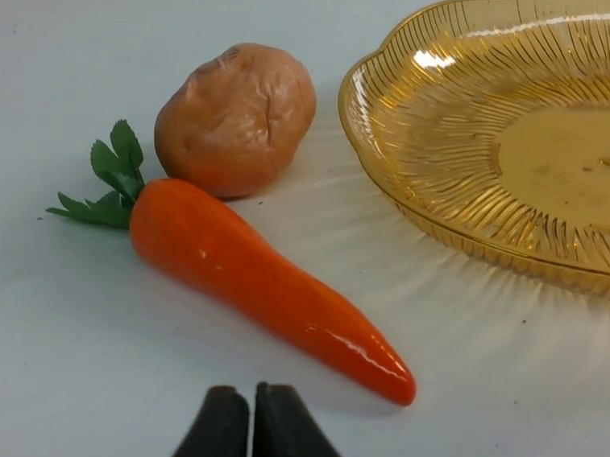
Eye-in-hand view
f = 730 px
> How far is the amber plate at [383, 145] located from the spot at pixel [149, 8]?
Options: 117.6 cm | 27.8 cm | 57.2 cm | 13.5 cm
27.8 cm
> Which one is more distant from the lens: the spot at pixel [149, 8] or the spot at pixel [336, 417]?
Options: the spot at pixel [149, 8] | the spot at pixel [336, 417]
the spot at pixel [149, 8]
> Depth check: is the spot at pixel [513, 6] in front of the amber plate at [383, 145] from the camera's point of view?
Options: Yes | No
No
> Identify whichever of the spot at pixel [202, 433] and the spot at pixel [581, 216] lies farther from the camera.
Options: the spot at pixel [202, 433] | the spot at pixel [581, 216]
the spot at pixel [581, 216]
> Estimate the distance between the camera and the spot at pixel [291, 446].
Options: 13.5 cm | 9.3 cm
9.3 cm
